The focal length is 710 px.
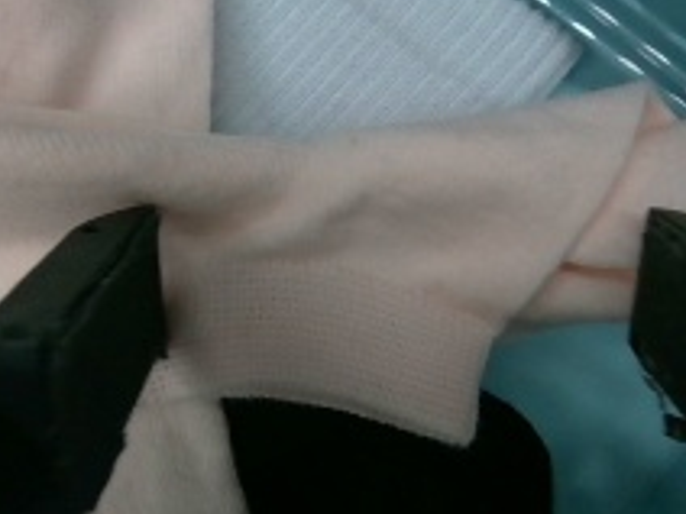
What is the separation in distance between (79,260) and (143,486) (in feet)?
0.16

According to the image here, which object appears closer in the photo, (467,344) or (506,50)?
(467,344)

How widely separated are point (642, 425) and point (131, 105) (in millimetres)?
110

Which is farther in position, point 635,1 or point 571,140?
point 635,1

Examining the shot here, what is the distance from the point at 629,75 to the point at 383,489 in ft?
0.29

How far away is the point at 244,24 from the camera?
0.13 metres

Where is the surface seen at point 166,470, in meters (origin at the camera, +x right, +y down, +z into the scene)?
(-0.028, 0.033, 0.112)

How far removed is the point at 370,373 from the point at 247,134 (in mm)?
55

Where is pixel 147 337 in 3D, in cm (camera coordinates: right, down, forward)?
(-2.4, 1.0, 8.6)

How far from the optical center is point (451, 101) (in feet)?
0.41

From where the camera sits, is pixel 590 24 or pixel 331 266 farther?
pixel 590 24

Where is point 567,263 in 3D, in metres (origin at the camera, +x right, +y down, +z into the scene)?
(0.031, 0.001, 0.099)

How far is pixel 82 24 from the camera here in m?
0.11

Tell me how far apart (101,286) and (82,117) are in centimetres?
2.2

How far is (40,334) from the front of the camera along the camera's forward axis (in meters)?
0.06

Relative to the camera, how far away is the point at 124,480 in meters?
0.11

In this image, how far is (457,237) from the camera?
0.313 feet

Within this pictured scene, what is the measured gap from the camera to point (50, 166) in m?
0.08

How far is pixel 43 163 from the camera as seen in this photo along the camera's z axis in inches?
3.14

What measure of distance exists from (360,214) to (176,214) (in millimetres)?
24

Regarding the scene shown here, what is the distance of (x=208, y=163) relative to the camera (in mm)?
87
